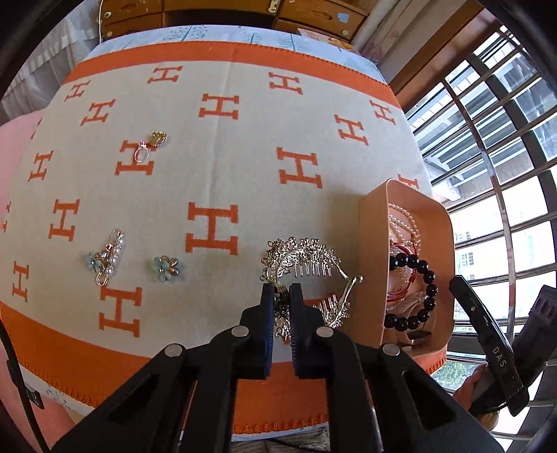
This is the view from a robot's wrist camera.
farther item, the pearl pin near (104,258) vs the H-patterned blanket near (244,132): The H-patterned blanket
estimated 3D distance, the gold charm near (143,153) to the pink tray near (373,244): 0.25 metres
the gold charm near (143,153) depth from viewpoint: 0.18 metres
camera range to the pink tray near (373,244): 0.19 metres
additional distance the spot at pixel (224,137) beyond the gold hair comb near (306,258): 0.05 metres
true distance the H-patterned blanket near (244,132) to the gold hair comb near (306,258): 0.15 metres
